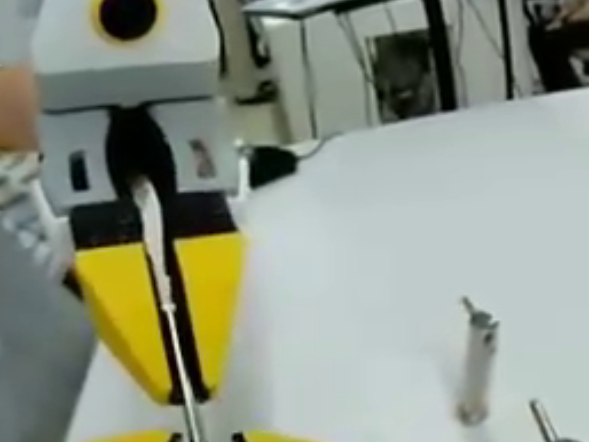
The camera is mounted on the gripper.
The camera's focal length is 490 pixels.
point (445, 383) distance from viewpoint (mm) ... 245
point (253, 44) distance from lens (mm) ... 3661
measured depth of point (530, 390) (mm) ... 226
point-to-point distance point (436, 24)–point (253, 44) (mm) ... 3082
